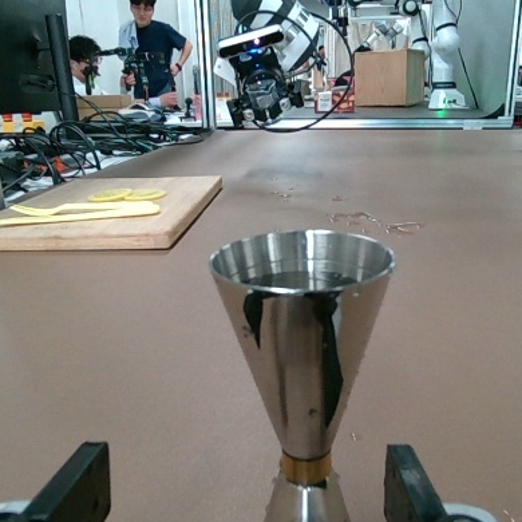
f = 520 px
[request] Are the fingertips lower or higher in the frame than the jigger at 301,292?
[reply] lower
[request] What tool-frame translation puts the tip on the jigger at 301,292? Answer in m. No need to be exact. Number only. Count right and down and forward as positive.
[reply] [0.01, -0.06, -0.05]
